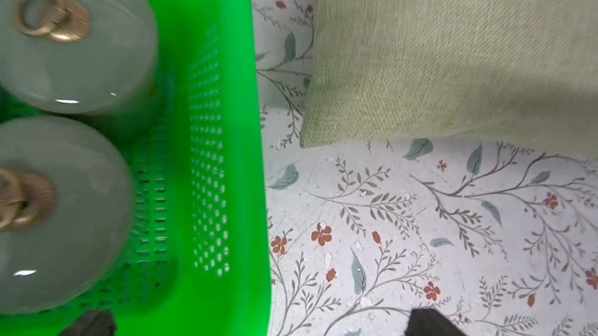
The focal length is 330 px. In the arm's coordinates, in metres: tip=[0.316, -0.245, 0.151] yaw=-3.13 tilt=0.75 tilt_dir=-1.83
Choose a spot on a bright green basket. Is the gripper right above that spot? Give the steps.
Bright green basket: pixel (234, 155)
Spot straight below the gripper: (241, 292)
Gap right in the image ≈ -0.004 m
Gap up in the image ≈ 0.057 m
Image right, in the arm's axes = (cos(yaw), sin(yaw)) = (cos(-3.13), sin(-3.13)) = (-1.000, -0.012)
Image up, in the arm's axes = (-sin(yaw), cos(yaw)) = (0.012, -1.000)
Move = gap right × image right + gap up × image up = -0.004 × (-1.000, -0.012) + 0.057 × (0.012, -1.000) = (0.005, -0.057) m
New position = tip + move = (0.316, -0.245) + (0.005, -0.057) = (0.321, -0.302) m
Length of the move = √(0.005² + (-0.057)²) = 0.057 m
Lined up (within 0.02 m)? 0.057 ≥ 0.02, so no
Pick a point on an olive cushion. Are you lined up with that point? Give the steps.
Olive cushion: pixel (507, 3)
Spot straight below the gripper: (241, 292)
Gap right in the image ≈ 0.144 m
Gap up in the image ≈ 0.140 m
Image right, in the arm's axes = (cos(yaw), sin(yaw)) = (cos(-3.13), sin(-3.13)) = (-1.000, -0.012)
Image up, in the arm's axes = (-sin(yaw), cos(yaw)) = (0.012, -1.000)
Move = gap right × image right + gap up × image up = 0.144 × (-1.000, -0.012) + 0.140 × (0.012, -1.000) = (-0.142, -0.142) m
New position = tip + move = (0.316, -0.245) + (-0.142, -0.142) = (0.174, -0.387) m
Length of the move = √((-0.142)² + (-0.142)²) = 0.201 m
Lined up (within 0.02 m)? 0.201 ≥ 0.02, so no
